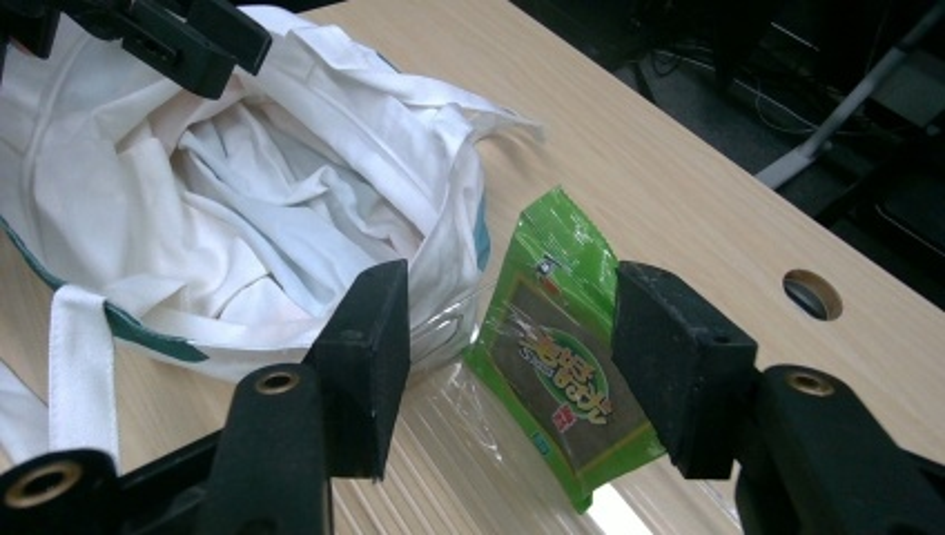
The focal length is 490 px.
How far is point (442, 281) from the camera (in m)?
0.249
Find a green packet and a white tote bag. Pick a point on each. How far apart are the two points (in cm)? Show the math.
Green packet: at (536, 355), depth ≈ 25.3 cm
White tote bag: at (201, 212), depth ≈ 34.7 cm
Difference in the image plane ≈ 24.3 cm
Depth difference = 34.7 - 25.3 = 9.4 cm
Straight-line distance = √(difference in the image plane² + depth difference²) = √(24.3² + 9.4²) = 26.1 cm
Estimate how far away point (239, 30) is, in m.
0.239
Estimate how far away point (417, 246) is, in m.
0.339
